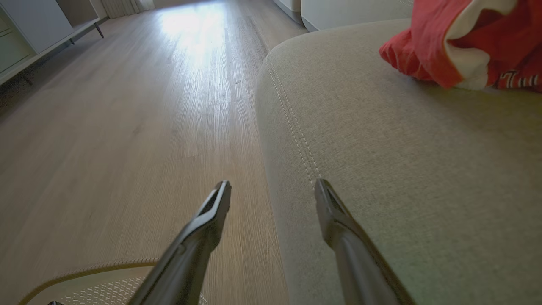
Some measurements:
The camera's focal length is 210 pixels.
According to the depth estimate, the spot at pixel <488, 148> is 14cm from the camera.
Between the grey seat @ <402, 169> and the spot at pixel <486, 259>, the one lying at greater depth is the grey seat @ <402, 169>.
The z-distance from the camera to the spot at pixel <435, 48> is 14cm.
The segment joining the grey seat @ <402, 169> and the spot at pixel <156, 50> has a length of 180cm.
